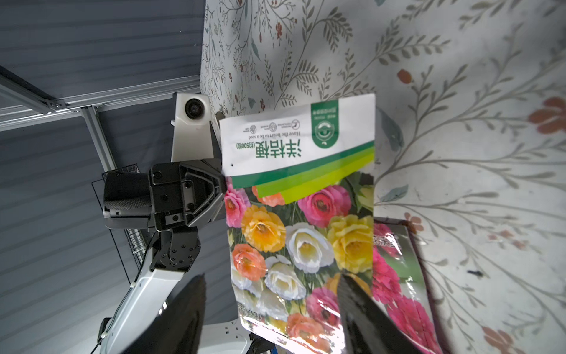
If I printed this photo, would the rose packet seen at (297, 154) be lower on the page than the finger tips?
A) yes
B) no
B
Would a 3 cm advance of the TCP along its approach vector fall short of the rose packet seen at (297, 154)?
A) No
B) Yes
B
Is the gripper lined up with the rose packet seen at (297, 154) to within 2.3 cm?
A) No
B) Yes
A
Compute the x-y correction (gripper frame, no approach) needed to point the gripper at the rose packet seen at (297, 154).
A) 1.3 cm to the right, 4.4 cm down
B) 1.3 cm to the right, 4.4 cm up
B
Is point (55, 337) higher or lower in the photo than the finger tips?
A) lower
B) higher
A
